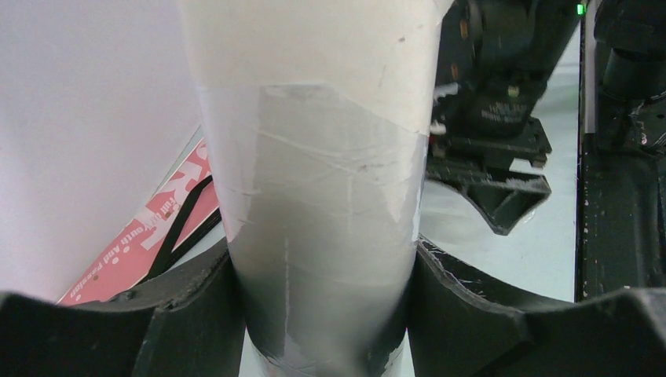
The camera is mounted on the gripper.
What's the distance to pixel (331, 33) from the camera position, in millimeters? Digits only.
59
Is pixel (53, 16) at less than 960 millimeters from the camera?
Yep.
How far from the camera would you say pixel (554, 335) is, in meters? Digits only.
0.049
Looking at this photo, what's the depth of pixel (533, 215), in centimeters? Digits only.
37.1
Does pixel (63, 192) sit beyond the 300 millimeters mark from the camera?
Yep.
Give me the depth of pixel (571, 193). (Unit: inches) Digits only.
14.6
